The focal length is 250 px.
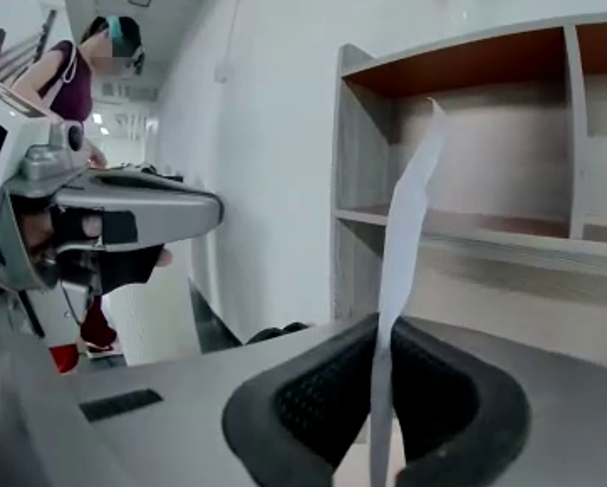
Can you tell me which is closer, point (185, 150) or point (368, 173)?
point (368, 173)

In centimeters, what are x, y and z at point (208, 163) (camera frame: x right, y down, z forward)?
(-53.2, -41.1, 136.8)

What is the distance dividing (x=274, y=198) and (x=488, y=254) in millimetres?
645

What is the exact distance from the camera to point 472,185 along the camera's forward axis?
1.071ft

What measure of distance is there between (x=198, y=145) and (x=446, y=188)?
157.7 centimetres

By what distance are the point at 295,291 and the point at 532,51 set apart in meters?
0.770

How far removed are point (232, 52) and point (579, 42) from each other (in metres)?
1.411

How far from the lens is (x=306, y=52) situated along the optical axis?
24.31 inches

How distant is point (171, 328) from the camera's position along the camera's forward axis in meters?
0.953

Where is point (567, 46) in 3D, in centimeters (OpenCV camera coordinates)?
(23.0, -17.4, 9.9)

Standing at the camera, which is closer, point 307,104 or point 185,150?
point 307,104

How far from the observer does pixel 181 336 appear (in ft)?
3.245

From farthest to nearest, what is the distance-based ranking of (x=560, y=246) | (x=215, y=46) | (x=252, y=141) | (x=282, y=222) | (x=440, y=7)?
(x=215, y=46) → (x=252, y=141) → (x=282, y=222) → (x=440, y=7) → (x=560, y=246)

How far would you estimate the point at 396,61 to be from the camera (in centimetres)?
25.9

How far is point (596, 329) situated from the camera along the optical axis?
20.2 cm

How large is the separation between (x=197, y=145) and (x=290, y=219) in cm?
120.0

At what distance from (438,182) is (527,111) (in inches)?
7.30

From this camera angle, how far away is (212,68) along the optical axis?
1368 mm

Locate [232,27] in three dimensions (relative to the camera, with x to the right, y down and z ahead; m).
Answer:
(-0.477, -1.128, 1.119)

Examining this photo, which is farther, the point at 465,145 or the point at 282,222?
the point at 282,222

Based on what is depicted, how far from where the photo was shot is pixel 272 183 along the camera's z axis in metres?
0.815

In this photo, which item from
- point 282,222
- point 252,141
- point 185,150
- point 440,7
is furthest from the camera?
point 185,150

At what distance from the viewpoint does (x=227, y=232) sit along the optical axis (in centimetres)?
119.3
